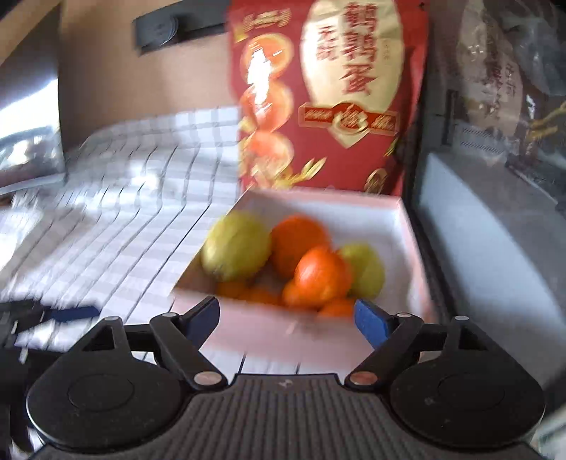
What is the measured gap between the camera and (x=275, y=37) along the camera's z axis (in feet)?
0.855

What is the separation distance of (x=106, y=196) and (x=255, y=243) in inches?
15.98

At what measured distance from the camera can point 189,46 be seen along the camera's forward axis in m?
0.352

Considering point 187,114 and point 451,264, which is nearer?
point 451,264

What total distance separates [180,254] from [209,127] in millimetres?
241

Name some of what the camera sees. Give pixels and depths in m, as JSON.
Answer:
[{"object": "orange", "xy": [322, 270], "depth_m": 0.194}, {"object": "pink box", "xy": [403, 226], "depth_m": 0.267}, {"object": "yellow-green fruit", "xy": [236, 243], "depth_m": 0.209}, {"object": "red snack bag", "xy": [328, 95], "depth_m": 0.271}]

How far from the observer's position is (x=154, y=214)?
43.5 cm

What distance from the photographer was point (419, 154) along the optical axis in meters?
0.316

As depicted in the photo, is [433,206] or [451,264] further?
[433,206]

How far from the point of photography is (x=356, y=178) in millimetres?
310

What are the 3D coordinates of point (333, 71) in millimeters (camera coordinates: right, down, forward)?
(54, -191, 255)

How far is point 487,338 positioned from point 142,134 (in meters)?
0.593

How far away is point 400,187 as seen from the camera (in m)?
0.314

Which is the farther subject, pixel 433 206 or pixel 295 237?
pixel 433 206

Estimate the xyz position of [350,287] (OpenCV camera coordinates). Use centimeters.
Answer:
(5.1, 3.7, 19.9)

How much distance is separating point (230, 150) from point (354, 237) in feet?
0.886

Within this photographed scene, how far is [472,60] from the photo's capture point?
19.7 cm

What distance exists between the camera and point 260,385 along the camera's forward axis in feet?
0.181
